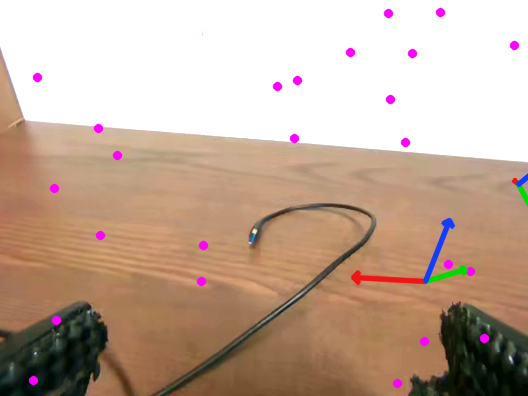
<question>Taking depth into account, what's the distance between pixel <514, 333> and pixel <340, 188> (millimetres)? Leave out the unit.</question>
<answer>413</answer>
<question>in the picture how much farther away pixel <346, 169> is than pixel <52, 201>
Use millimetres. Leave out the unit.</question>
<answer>96</answer>
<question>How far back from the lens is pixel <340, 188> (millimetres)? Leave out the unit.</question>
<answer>483</answer>
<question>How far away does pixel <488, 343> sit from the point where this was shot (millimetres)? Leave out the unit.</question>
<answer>76</answer>
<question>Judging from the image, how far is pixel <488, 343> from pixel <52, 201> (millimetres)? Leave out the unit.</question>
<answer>476</answer>
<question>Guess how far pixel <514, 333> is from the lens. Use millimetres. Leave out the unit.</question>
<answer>75</answer>
